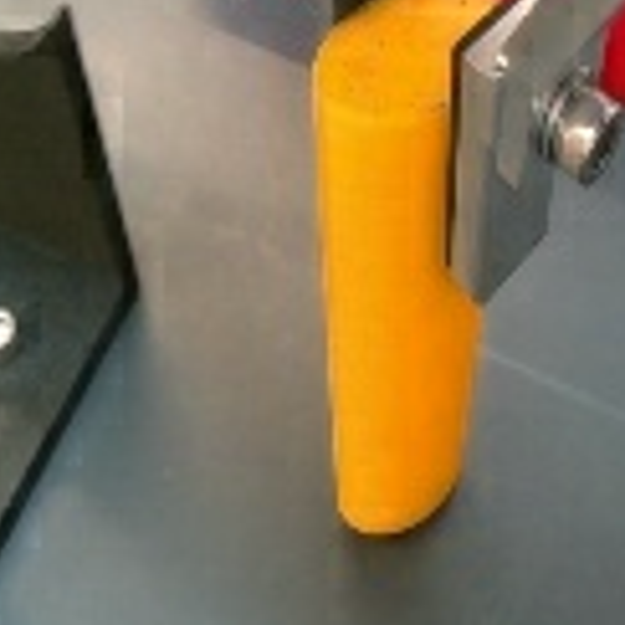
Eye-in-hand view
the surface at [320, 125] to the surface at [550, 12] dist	4.7 cm.
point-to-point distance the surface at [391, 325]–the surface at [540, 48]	5.9 cm.
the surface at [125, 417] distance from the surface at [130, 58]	10.5 cm.
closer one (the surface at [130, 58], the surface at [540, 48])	The surface at [540, 48].
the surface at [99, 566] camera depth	20.1 cm.
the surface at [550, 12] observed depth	10.8 cm.
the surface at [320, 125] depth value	14.2 cm.
